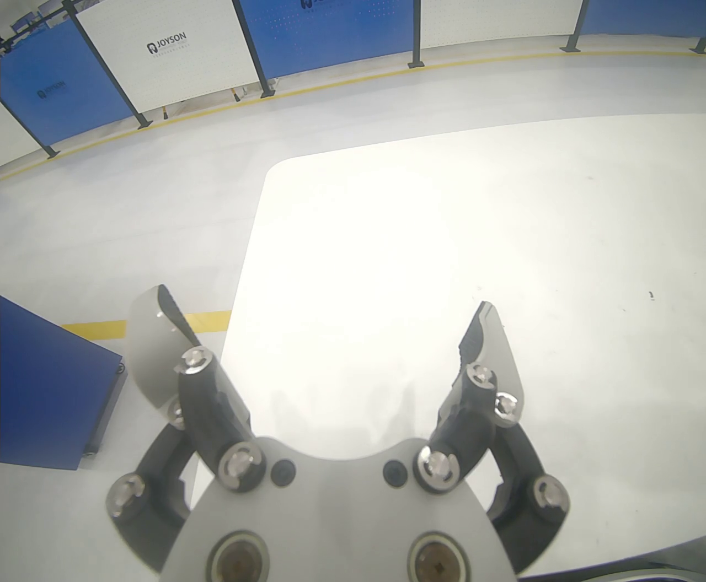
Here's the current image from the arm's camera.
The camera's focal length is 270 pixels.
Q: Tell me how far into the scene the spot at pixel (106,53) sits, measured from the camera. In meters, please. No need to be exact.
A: 2.24 meters.
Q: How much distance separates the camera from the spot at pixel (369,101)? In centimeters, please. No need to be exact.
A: 216 centimeters.
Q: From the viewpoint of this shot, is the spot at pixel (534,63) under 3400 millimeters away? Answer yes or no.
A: Yes.
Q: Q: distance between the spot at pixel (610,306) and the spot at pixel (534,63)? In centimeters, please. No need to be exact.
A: 308 centimeters.
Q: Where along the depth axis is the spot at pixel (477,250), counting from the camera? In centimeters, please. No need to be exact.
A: 33 centimeters.
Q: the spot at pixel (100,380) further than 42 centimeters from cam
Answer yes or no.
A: Yes.
